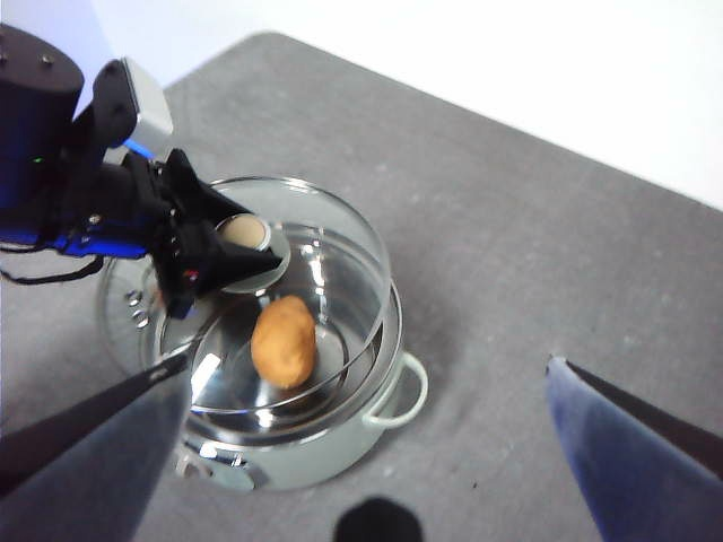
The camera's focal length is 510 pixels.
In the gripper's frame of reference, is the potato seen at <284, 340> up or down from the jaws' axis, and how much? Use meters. 0.166 down
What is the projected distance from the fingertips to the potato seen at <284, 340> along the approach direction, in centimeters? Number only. 31.1
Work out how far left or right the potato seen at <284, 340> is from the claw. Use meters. 0.081 left
